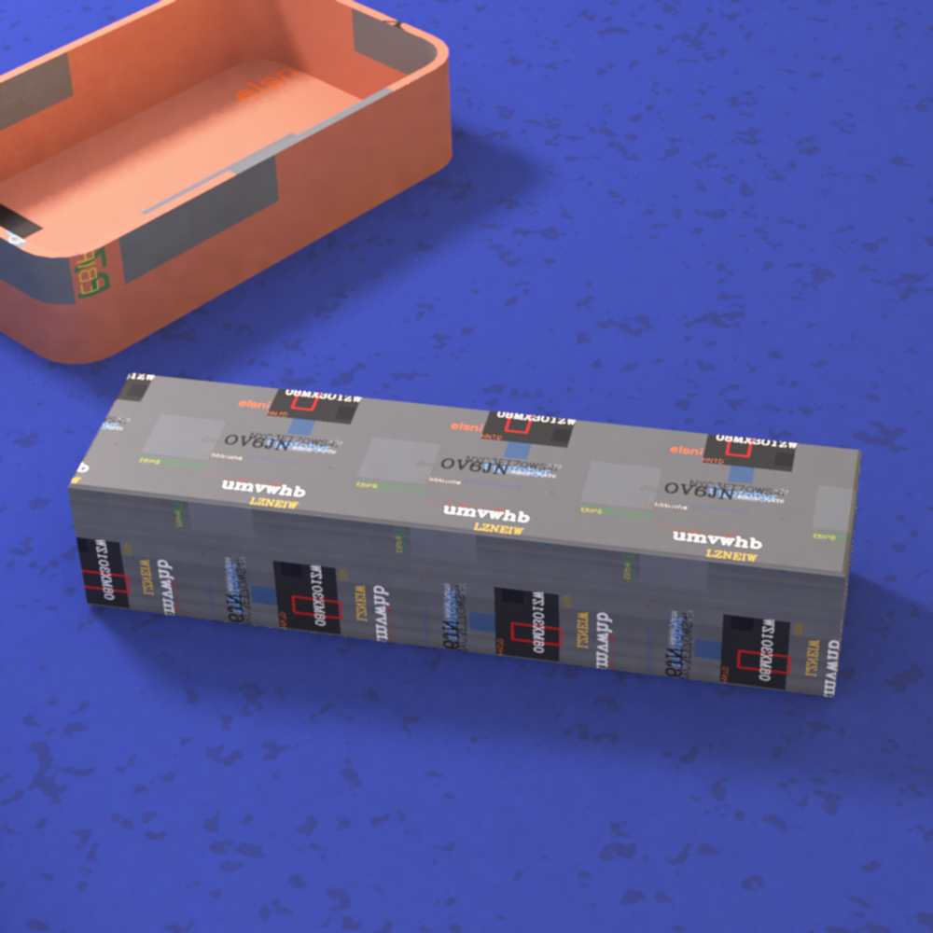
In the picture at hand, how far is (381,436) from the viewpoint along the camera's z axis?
1.796ft

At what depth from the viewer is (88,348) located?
635 millimetres

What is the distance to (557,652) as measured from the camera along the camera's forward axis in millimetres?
537

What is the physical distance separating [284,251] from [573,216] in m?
0.085

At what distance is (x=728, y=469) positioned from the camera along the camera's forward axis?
0.534m

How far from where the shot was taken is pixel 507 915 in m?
0.481

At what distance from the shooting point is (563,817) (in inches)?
19.76

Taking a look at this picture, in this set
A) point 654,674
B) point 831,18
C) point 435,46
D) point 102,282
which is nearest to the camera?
point 654,674

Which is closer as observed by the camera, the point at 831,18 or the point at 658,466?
the point at 658,466

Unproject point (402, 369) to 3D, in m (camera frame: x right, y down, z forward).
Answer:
(-0.017, -0.026, 0.632)

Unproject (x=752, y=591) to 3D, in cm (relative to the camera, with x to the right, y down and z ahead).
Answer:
(6.2, 2.7, 51.3)

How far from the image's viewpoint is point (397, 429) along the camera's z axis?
21.63 inches

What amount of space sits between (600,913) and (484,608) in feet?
0.269

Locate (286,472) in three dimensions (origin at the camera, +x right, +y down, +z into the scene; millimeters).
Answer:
(-41, 1, 538)

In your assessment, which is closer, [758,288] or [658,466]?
[658,466]

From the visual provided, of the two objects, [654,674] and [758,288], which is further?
[758,288]

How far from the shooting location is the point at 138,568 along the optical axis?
0.548 meters

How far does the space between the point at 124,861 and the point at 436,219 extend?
256 mm

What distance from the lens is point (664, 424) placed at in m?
0.609

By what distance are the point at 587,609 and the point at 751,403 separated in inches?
4.39

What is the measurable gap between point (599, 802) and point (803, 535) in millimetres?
73

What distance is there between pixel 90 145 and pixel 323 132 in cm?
9.5

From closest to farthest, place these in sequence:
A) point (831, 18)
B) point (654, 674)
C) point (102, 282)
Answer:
1. point (654, 674)
2. point (102, 282)
3. point (831, 18)
